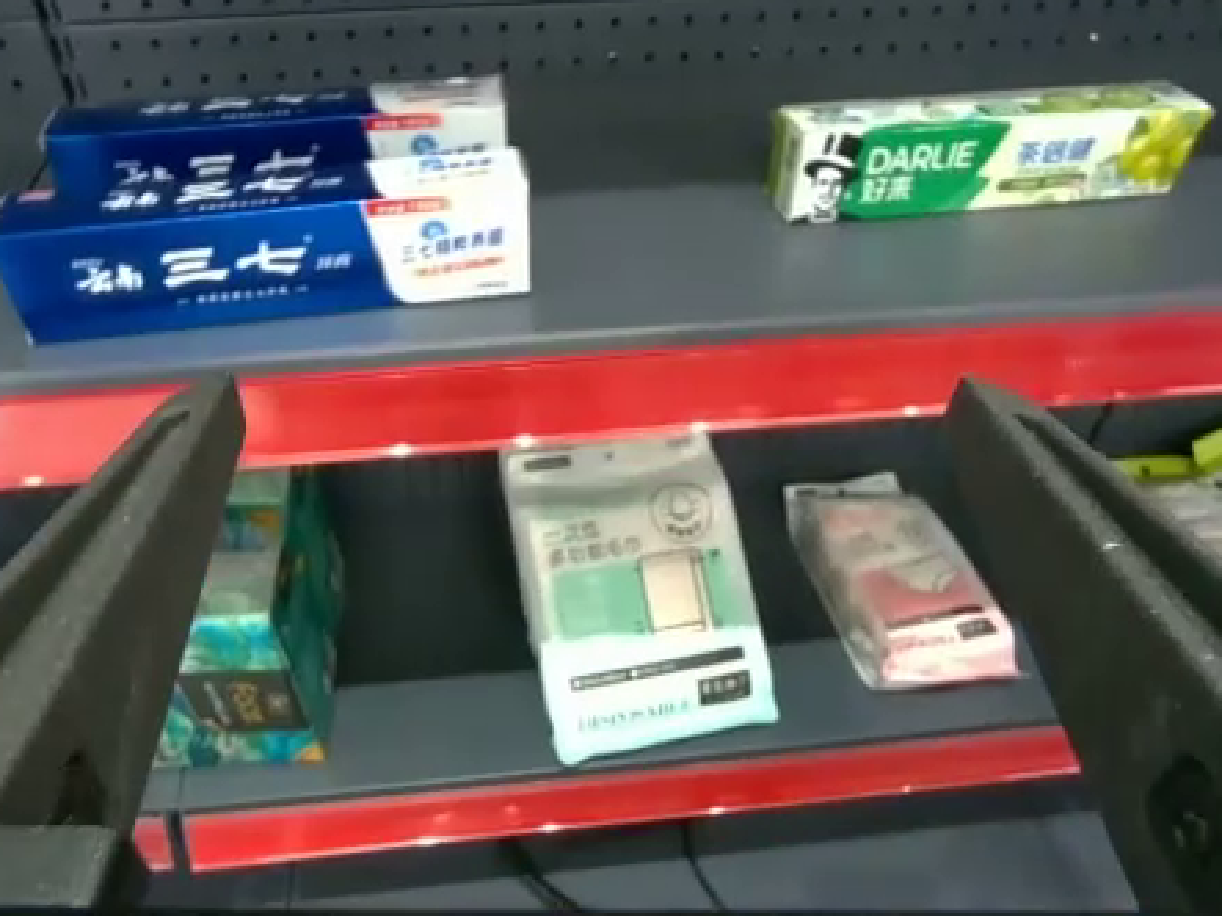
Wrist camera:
how long the green box located at (997, 155) is, in centimeters? Number only.
Answer:
22.7
For this image, determine the depth of the blue boxes located at (260, 246). In centimeters, please. Number only.
Answer:
38.6
How wide does the hand have to open to take the green box located at (997, 155), in centimeters? Number only.
Answer:
6.1
